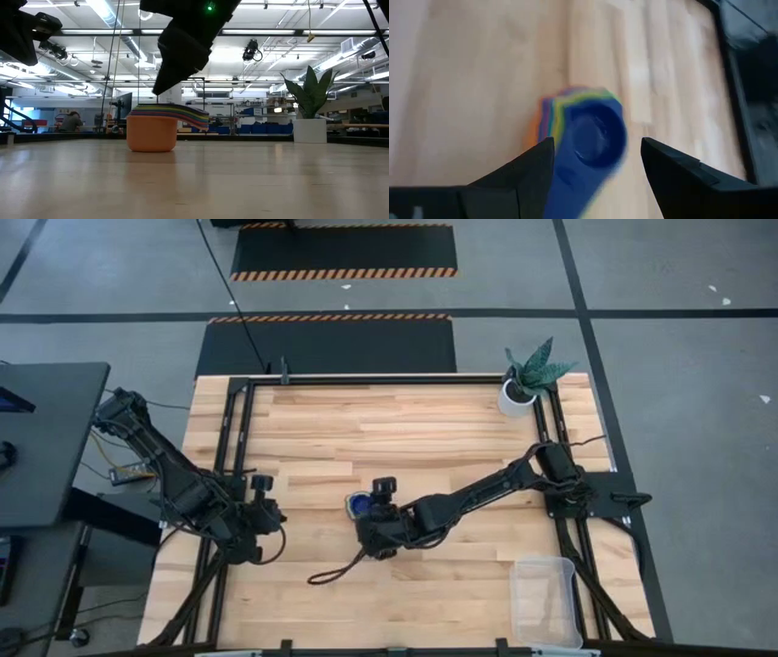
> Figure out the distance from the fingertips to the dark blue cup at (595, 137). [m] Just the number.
0.041
